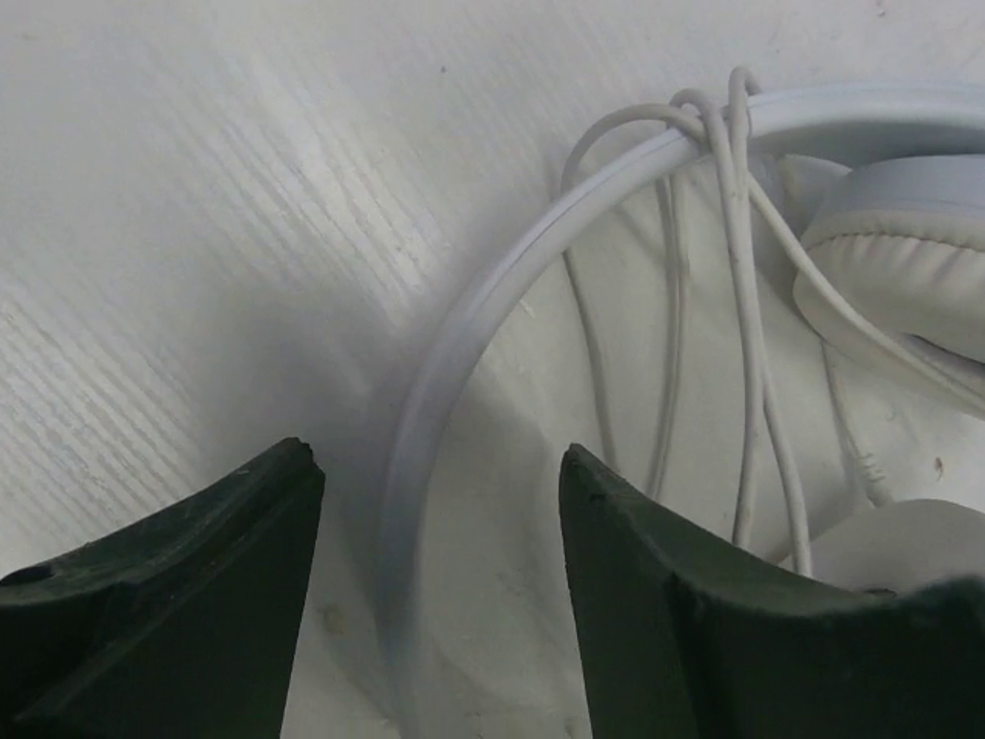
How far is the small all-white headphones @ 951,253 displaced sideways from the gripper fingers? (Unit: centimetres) Right 9.4 centimetres
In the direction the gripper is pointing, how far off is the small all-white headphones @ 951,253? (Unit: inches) ~0.5 inches
